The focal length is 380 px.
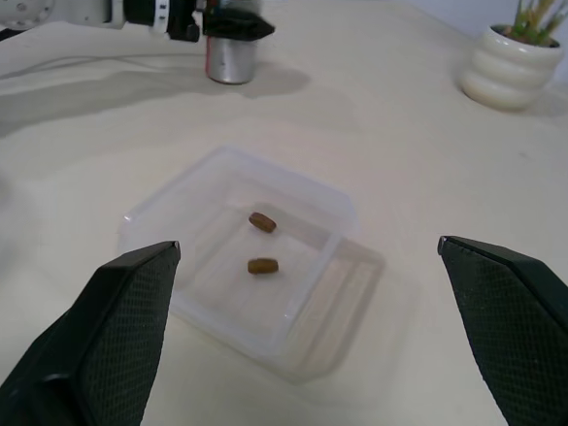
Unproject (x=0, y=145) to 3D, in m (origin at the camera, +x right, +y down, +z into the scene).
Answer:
(-0.225, -0.054, 0.302)

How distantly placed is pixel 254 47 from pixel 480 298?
39.6 cm

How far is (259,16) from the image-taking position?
37.9cm

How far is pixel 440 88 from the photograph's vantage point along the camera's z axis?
1.650ft

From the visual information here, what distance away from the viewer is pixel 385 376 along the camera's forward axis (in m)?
0.20

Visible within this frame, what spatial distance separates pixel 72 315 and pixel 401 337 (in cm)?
19.8

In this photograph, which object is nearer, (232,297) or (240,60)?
(232,297)

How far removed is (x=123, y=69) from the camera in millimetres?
414

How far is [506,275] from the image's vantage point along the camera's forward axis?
7.5cm

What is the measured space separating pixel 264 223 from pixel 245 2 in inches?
8.88

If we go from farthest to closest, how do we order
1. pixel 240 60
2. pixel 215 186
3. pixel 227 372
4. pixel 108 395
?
pixel 240 60
pixel 215 186
pixel 227 372
pixel 108 395

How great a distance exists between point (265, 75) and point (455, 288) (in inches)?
16.07

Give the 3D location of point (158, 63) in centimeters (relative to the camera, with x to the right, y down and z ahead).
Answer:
(-14.2, -17.0, 43.6)

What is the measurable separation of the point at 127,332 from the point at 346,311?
180 mm

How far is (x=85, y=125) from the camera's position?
1.087 feet

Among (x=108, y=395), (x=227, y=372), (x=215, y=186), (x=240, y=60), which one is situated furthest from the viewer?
(x=240, y=60)

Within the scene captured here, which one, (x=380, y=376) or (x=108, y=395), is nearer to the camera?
(x=108, y=395)

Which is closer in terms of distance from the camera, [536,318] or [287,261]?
[536,318]

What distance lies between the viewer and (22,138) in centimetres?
31.1

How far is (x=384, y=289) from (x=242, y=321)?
9.5cm

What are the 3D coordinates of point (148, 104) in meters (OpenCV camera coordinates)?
(-0.131, -0.105, 0.370)

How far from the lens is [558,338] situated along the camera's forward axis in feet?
0.20

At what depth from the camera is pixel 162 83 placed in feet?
1.32
